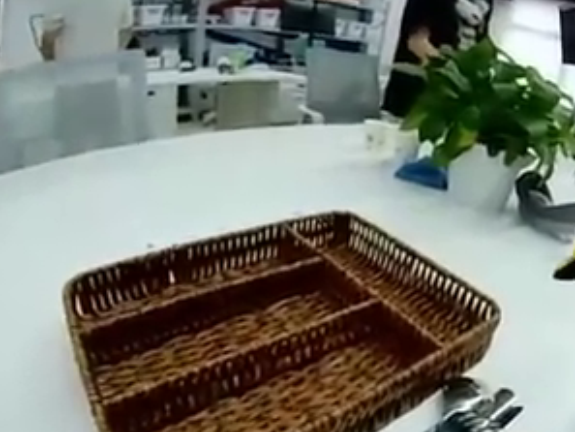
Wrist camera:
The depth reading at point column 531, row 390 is 309 mm.
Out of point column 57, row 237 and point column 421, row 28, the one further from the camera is point column 421, row 28.
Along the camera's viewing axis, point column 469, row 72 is 695 mm out.
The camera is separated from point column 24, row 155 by 922 mm.
